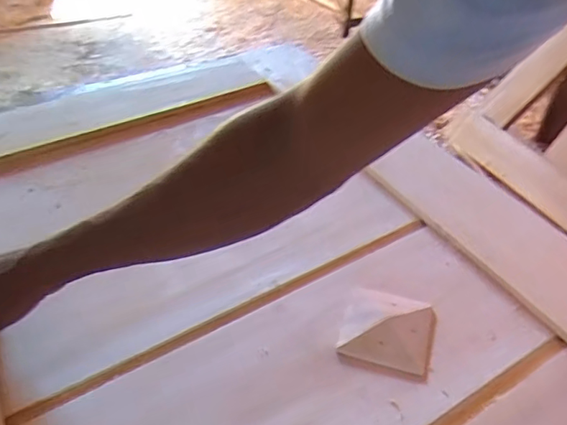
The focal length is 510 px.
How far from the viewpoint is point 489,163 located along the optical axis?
66.09 inches

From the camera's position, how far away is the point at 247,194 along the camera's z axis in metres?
0.399

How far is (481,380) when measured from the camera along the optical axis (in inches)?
19.55

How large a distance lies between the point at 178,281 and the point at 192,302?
0.036m

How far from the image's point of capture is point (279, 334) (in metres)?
0.538

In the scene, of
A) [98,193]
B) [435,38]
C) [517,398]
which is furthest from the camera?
[98,193]

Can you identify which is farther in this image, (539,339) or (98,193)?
(98,193)

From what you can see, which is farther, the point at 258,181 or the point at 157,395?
the point at 157,395

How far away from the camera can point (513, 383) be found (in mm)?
496

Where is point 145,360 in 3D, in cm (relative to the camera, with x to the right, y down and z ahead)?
(-13.9, 14.9, 51.7)

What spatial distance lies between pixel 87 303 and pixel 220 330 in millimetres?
152

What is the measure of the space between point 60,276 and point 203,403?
176 millimetres

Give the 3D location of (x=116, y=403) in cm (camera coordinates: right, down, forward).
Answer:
(-15.7, 17.9, 48.0)

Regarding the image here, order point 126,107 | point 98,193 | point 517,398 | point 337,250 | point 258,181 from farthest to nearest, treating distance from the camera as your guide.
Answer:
point 126,107, point 98,193, point 337,250, point 517,398, point 258,181

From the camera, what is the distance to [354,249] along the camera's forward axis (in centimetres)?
62.9

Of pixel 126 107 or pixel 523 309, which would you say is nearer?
pixel 523 309

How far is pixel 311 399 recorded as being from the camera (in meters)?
0.483

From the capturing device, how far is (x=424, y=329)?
52.9cm

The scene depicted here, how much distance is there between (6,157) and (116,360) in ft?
1.329

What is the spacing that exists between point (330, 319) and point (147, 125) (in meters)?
0.484

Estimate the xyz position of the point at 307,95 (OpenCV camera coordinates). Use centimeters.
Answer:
(1.7, -8.1, 35.0)

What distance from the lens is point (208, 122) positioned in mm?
859

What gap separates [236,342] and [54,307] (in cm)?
19.7
